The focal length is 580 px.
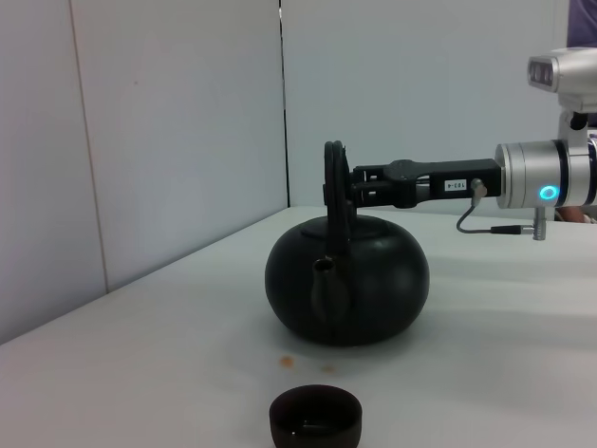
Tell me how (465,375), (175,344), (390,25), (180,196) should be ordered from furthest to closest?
(390,25) → (180,196) → (175,344) → (465,375)

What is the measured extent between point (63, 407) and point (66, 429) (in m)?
0.029

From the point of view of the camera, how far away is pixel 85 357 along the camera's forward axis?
1.521 ft

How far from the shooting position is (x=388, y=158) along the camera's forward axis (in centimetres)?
88.4

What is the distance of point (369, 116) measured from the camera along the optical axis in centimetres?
87.5

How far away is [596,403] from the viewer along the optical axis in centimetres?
36.6

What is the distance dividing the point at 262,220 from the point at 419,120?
0.278 meters

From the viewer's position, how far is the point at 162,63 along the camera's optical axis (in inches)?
25.91

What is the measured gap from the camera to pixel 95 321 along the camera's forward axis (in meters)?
0.535

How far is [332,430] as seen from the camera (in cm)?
33.6

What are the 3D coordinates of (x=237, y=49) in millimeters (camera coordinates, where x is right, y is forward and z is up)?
(-83, 791, 238)

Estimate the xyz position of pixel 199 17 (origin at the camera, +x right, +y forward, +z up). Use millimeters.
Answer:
(-120, 709, 252)

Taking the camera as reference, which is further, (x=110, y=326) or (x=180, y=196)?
(x=180, y=196)

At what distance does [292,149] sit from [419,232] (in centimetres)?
27.1

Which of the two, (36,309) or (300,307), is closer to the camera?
(300,307)

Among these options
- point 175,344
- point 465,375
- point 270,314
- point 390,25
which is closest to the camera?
point 465,375

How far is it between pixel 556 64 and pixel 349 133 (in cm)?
50.1

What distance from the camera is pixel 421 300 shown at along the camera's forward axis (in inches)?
17.69

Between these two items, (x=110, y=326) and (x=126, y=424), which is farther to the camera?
(x=110, y=326)

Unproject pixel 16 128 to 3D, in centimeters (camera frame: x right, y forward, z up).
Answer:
(-24.3, 50.1, 8.2)

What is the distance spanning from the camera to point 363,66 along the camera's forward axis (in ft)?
2.811

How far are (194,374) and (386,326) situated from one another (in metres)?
0.147

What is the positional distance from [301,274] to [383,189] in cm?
9.2
